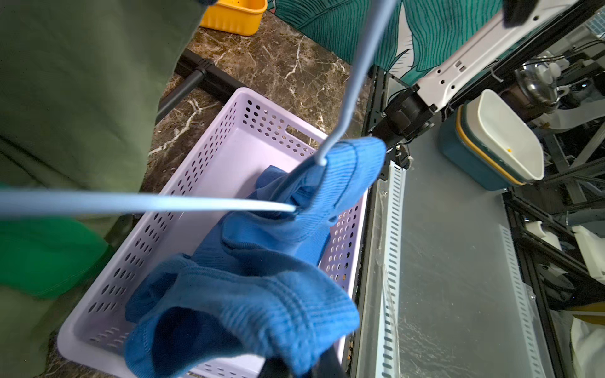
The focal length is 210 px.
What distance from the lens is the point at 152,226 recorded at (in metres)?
0.238

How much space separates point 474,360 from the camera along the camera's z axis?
39.2 centimetres

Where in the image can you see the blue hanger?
(131,202)

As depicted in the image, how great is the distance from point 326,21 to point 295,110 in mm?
362

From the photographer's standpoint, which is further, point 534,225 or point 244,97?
point 534,225

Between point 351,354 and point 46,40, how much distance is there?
17.46 inches

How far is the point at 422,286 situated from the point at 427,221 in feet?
0.468

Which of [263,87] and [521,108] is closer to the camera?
[263,87]

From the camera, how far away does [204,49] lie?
1.488 ft

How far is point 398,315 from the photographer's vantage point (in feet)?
1.222

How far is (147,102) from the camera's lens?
17.6 cm

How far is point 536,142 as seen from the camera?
0.607m

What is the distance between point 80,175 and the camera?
7.78 inches

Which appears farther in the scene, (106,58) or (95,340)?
(95,340)

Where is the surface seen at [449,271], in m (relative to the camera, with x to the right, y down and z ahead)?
(0.329, 0.178, 0.457)

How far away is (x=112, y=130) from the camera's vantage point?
17.1cm

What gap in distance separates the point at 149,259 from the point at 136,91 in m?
0.196

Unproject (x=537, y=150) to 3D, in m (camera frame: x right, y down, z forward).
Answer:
(0.681, -0.087, 0.599)
